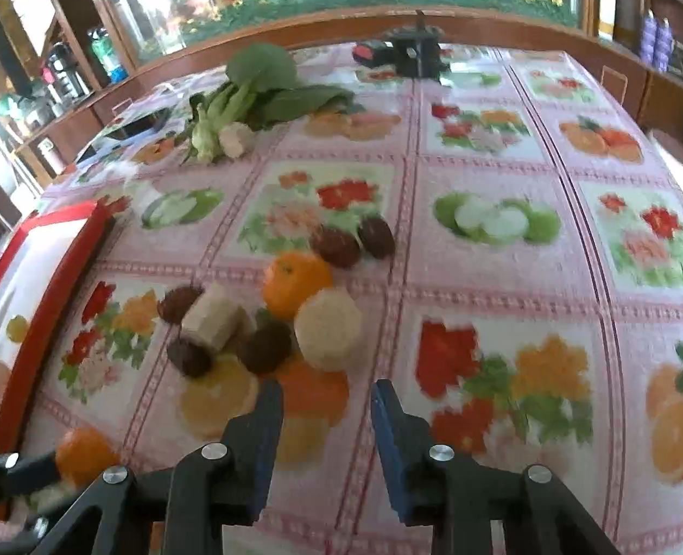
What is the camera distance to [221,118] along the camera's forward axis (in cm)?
27.3

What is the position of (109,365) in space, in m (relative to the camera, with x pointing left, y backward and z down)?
(0.147, -0.169, 0.053)

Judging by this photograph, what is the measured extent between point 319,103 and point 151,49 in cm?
131.1

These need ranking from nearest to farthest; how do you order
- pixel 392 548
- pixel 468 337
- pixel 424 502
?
pixel 424 502 < pixel 392 548 < pixel 468 337

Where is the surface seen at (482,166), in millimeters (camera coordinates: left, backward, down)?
(-105, -223, -84)

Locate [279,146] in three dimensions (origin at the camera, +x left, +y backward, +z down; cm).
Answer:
(5.3, -27.6, -11.6)

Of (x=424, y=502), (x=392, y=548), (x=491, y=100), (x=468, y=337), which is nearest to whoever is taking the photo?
(x=424, y=502)

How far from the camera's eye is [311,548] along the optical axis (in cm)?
10.3

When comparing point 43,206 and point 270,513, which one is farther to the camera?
point 43,206

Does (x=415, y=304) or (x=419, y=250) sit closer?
(x=415, y=304)

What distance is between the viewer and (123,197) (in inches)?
11.33

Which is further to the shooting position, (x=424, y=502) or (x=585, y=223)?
(x=585, y=223)

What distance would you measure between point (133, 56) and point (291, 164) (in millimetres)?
1427

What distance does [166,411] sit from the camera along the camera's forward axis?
0.484 ft

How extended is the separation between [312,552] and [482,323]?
0.13 metres

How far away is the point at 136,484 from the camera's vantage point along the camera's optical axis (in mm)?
59

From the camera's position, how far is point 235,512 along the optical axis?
5.9 centimetres

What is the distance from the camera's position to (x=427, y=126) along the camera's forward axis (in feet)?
0.87

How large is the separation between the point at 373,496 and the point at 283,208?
0.598 ft

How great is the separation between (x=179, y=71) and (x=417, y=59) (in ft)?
3.90

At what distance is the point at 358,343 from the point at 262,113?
271 mm

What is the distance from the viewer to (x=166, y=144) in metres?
0.34

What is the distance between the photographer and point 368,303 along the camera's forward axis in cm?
17.0
